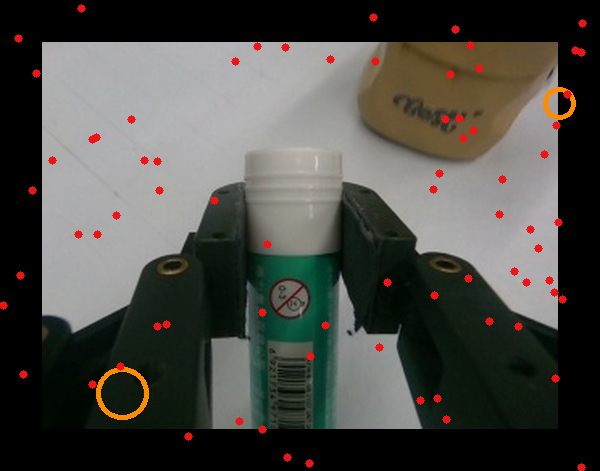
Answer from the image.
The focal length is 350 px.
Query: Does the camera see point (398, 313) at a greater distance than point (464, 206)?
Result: nope
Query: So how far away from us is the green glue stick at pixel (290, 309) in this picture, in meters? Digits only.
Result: 0.095
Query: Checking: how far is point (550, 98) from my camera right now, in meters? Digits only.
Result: 0.219
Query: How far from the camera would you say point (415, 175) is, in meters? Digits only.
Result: 0.196
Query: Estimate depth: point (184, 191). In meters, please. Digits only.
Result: 0.190
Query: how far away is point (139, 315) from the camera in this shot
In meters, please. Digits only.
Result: 0.060
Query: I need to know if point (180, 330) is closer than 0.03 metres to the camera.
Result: nope
